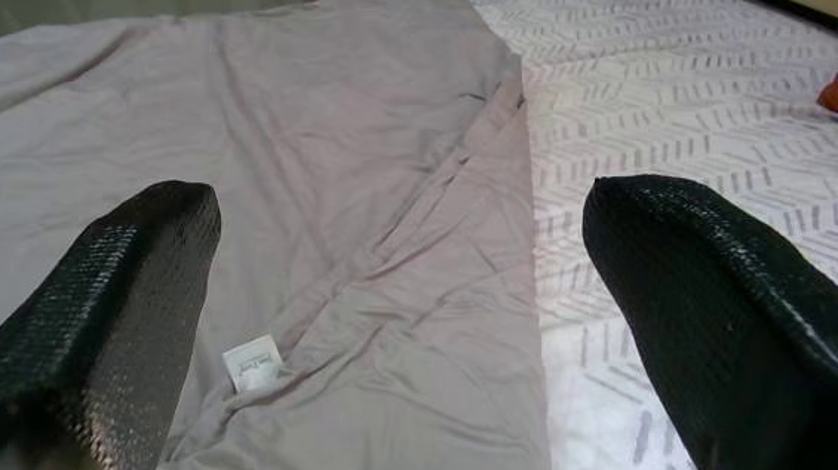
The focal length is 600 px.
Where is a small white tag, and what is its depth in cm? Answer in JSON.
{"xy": [252, 363], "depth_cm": 40.4}
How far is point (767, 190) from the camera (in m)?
0.575
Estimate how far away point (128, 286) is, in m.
0.067
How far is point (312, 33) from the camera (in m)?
0.955
